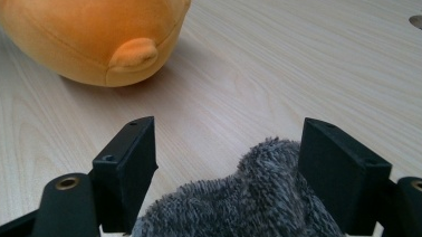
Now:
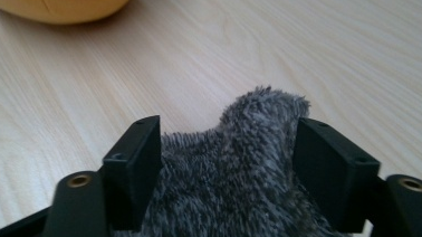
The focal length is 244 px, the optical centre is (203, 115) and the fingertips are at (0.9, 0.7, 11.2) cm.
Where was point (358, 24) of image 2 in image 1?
[357, 68]
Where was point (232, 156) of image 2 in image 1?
[250, 199]
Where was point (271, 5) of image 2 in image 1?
[275, 58]
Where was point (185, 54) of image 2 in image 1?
[203, 108]
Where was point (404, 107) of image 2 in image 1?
[409, 143]
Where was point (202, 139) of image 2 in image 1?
[223, 184]
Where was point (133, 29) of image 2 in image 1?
[159, 91]
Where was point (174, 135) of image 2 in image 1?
[199, 183]
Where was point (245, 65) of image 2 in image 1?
[256, 114]
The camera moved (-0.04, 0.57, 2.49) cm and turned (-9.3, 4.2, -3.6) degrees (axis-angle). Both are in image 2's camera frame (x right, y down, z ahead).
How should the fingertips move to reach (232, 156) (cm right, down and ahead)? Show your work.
Match in image 1: (250, 199)
Lens distortion: small
Corrected for the turn = (250, 199) rotated by (9.3, -4.2, 3.6) degrees = (226, 158)
Disparity in x = 226 - 232 = -6 px, too small to triangulate
Depth ≈ 10.5 cm
Right of the camera = (x - centre x) × depth / focal length = (232 - 203) × 10.5 / 244 = 1.2 cm
Down from the camera = (y - centre y) × depth / focal length = (156 - 115) × 10.5 / 244 = 1.8 cm
Offset = (right, down, depth) - fingertips = (1.2, 1.8, 10.5) - (0.9, 0.7, 11.2) = (0.3, 1.1, -0.7) cm
Would closing now pinch that exact spot? yes
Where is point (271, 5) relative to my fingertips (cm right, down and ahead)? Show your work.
Match in image 1: (275, 58)
Lens distortion: small, but the shift is too small to rely on once the turn is undone
Depth ≈ 22.9 cm
Right of the camera = (x - centre x) × depth / focal length = (271 - 203) × 22.9 / 244 = 6.4 cm
Down from the camera = (y - centre y) × depth / focal length = (5 - 115) × 22.9 / 244 = -10.3 cm
Offset = (right, down, depth) - fingertips = (6.4, -10.3, 22.9) - (0.9, 0.7, 11.2) = (5.5, -11.0, 11.7) cm
Would closing now pinch that exact spot? no
